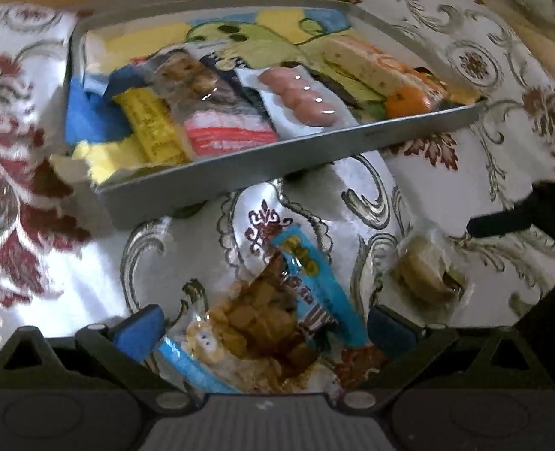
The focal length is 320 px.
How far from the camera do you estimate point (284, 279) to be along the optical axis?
0.151 m

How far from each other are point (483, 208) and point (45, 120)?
351mm

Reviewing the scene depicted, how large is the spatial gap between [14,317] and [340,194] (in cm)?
19.2

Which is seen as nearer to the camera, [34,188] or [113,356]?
[113,356]

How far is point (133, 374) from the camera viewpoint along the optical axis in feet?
0.215

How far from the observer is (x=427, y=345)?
0.082 meters

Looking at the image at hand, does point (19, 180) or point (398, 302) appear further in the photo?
point (398, 302)

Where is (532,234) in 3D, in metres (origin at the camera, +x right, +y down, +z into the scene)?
(0.247, 0.008, 0.233)

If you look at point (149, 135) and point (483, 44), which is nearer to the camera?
point (149, 135)

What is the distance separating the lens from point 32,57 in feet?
0.508

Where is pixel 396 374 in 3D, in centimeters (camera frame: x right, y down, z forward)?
(3.0, 3.6, 6.8)

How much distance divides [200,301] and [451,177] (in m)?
0.230

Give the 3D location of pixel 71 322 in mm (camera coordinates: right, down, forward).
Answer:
(-96, 45, 121)

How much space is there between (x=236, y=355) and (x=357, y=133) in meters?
0.146

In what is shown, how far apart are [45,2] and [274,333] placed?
401 mm

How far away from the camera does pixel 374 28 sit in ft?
1.150

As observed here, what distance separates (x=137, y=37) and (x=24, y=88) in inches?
6.31

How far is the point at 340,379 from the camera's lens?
0.144 meters

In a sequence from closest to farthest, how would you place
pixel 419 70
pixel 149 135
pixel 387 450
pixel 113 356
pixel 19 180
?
pixel 387 450 → pixel 113 356 → pixel 19 180 → pixel 149 135 → pixel 419 70

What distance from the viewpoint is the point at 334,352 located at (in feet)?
0.495

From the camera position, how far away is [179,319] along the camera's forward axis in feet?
0.490

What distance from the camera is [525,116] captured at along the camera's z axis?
0.281 meters

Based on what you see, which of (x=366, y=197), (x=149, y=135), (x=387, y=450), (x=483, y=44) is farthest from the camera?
(x=483, y=44)
